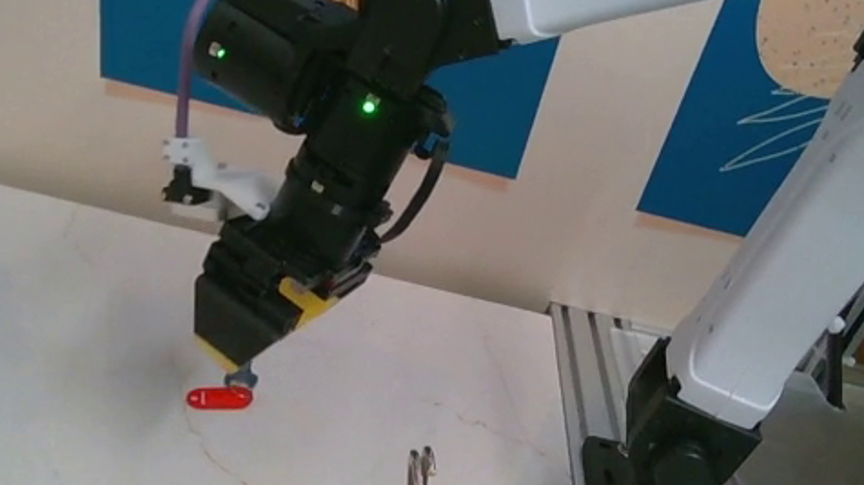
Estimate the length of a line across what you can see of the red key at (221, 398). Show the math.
Actual span ~ 4.6 cm
Edges: (187, 398), (251, 398)
Span in pixels = 251 - 187 = 64 px
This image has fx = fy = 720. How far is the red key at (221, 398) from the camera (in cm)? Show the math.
Distance from the camera = focal length * actual span / span in pixels = 720 * 4.6 / 64 = 51.7 cm
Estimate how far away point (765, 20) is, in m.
0.604
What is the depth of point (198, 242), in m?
0.713
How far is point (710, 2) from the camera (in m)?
0.600
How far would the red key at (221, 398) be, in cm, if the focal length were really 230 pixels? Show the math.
Distance from the camera = focal length * actual span / span in pixels = 230 * 4.6 / 64 = 16.5 cm
